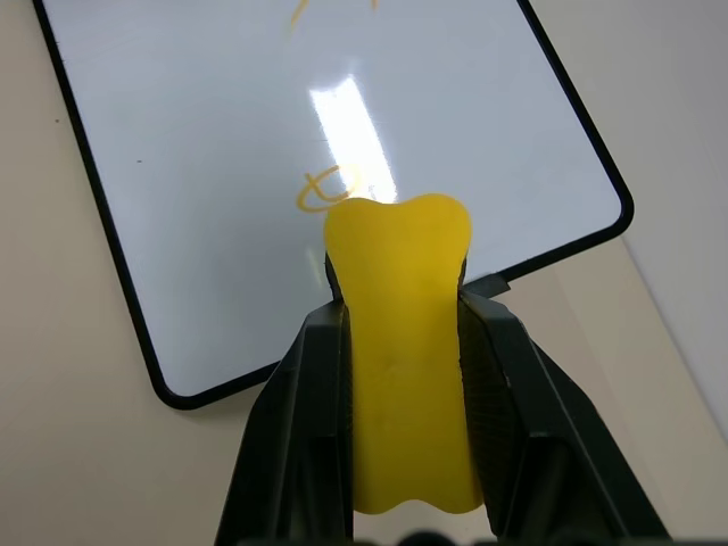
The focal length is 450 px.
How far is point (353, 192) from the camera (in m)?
0.16
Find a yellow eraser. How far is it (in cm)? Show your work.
Pixel: (398, 249)
Edge pixels: (397, 204), (409, 499)
Size in the image = √((409 - 397)² + (499 - 204)²) = 295 px
Real size ≈ 6.0 cm
Depth = focal length · real size / size in the image = 450 · 6.0 / 295 = 9.2 cm
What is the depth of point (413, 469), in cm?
8.1
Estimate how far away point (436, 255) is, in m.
0.10
